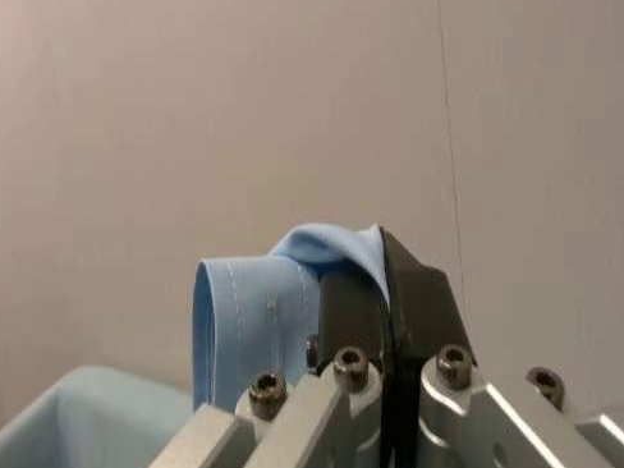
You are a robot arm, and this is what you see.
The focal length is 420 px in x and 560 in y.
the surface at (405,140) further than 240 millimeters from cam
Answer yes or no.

yes

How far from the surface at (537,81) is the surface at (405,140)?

159 millimeters

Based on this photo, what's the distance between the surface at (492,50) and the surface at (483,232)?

152 millimeters

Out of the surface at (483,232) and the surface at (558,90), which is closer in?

the surface at (558,90)

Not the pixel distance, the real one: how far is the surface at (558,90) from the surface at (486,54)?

81 millimeters

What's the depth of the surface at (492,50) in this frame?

452 millimeters

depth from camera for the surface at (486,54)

457 millimeters

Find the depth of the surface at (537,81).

427 millimeters

